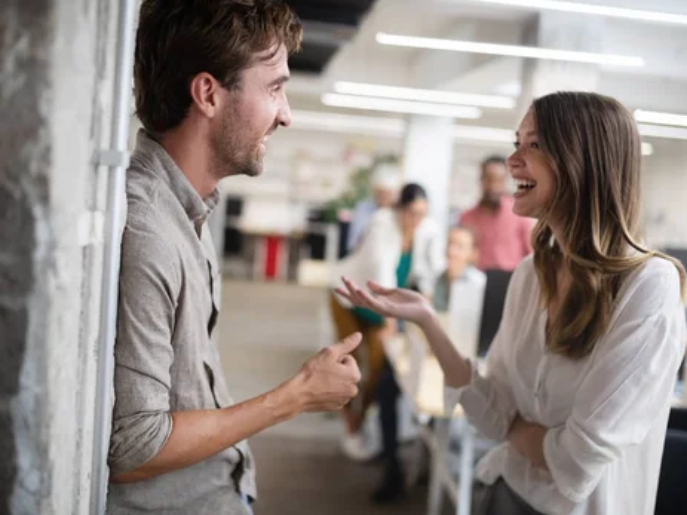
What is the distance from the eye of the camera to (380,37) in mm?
3538

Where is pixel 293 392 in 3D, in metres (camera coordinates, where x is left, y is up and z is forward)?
(0.08, -0.23, 1.19)

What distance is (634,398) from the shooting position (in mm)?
1270

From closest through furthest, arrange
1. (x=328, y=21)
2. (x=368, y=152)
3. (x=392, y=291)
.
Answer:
(x=392, y=291)
(x=328, y=21)
(x=368, y=152)

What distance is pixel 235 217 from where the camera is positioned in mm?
14254

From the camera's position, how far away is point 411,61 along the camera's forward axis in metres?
9.25

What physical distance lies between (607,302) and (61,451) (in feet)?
3.27

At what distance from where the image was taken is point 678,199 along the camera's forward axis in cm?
916

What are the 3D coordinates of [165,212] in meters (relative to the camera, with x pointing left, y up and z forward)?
(0.29, 0.07, 1.15)

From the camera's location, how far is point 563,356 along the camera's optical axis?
1437 millimetres

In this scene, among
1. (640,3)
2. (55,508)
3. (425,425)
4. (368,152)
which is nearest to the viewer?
(55,508)

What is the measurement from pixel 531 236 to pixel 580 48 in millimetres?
2586

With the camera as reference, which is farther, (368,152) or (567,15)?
(368,152)

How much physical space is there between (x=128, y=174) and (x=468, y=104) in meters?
7.60

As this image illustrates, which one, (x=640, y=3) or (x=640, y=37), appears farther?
(x=640, y=37)

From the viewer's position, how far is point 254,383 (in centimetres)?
598

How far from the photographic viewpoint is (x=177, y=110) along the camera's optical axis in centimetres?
123

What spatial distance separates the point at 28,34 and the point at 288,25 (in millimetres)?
636

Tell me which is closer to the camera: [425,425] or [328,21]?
[425,425]

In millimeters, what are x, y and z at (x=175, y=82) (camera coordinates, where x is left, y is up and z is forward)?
(287, 300, 1214)

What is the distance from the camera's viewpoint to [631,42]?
159 inches

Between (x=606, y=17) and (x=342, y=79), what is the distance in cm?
754

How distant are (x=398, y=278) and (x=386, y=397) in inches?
30.3
